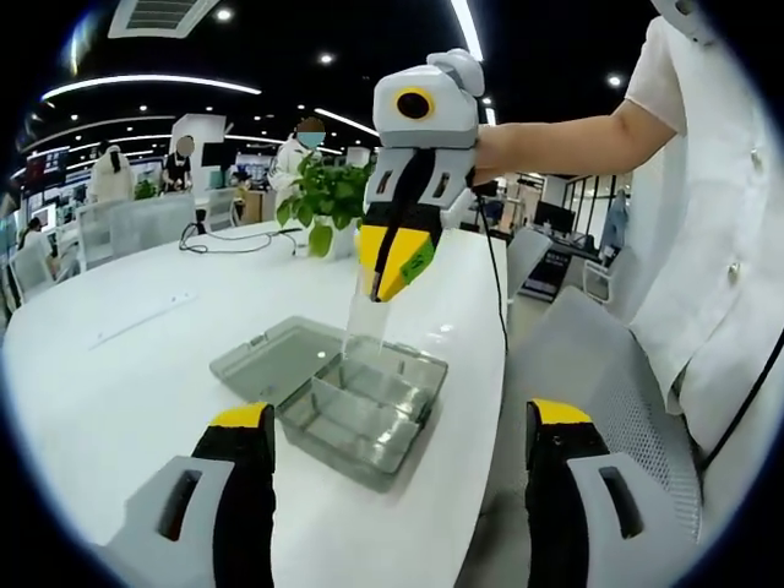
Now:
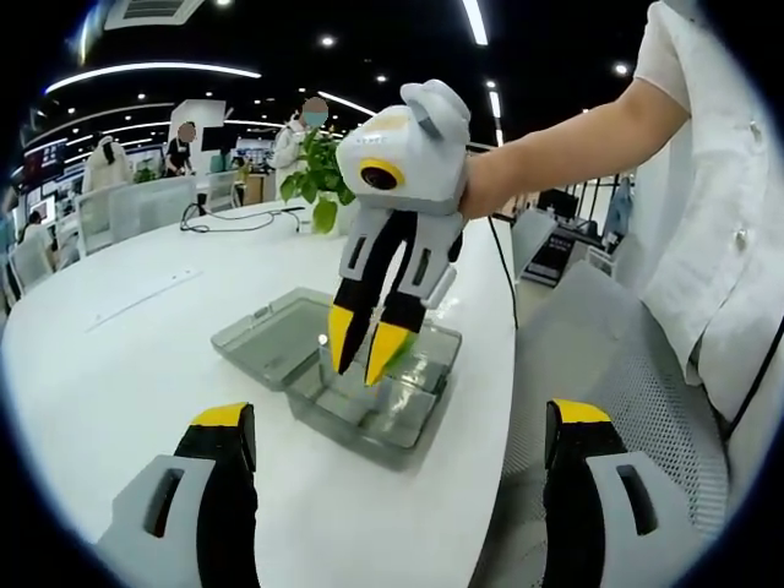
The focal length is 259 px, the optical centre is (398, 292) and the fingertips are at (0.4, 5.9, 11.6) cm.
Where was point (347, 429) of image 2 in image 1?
[336, 453]
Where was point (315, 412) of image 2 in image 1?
[306, 437]
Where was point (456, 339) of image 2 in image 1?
[442, 369]
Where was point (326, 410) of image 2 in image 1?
[316, 437]
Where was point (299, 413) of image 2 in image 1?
[292, 437]
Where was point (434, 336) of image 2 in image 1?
[421, 365]
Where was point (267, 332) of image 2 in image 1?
[263, 360]
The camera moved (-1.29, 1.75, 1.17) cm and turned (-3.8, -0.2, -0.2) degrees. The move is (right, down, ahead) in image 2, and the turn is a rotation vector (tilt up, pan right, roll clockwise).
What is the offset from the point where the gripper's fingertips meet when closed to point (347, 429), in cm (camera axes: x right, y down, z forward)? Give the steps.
Match in image 1: (336, 453)
Lens distortion: too large to triangulate
Depth by eye ~ 16.4 cm
Right of the camera ~ -3.6 cm
Down from the camera ~ 9.8 cm
Offset = (right, down, depth) - fingertips = (-3.6, 9.8, 16.4) - (0.4, 5.9, 11.6) = (-4.0, 3.9, 4.8) cm
Between the fingers? no
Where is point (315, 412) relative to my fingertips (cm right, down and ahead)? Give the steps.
Match in image 1: (306, 437)
Lens distortion: too large to triangulate
Depth by eye ~ 17.2 cm
Right of the camera ~ -6.2 cm
Down from the camera ~ 8.9 cm
Offset = (right, down, depth) - fingertips = (-6.2, 8.9, 17.2) - (0.4, 5.9, 11.6) = (-6.6, 3.0, 5.6) cm
Between the fingers? no
